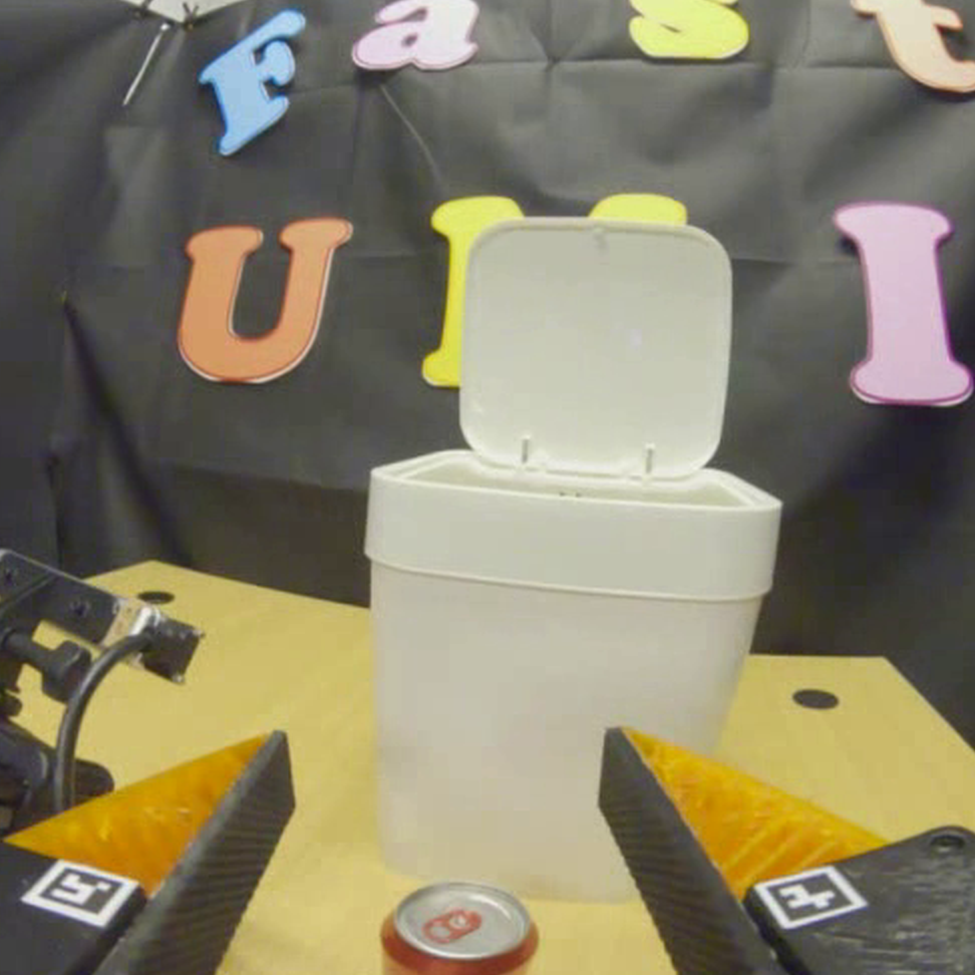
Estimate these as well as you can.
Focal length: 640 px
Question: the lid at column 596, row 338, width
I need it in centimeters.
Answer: About 19.6cm.

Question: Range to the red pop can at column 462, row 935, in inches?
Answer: About 8.2in.

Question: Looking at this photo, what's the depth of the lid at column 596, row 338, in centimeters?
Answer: About 44.0cm.

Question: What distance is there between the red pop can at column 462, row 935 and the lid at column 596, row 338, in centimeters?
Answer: About 42.2cm.

